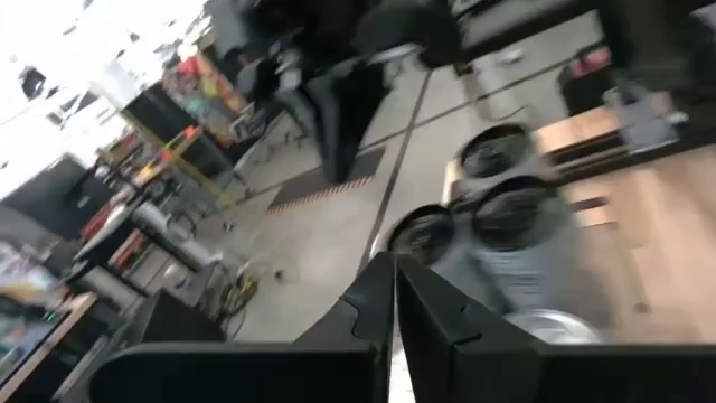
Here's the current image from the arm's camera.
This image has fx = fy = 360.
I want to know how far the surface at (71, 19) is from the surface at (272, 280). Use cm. 366.6 centimeters
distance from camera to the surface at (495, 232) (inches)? Close to 7.5 inches.
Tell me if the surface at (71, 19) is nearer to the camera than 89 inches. no
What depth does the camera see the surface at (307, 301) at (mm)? Somewhere near 2233 millimeters.
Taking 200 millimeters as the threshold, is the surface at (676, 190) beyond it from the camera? yes
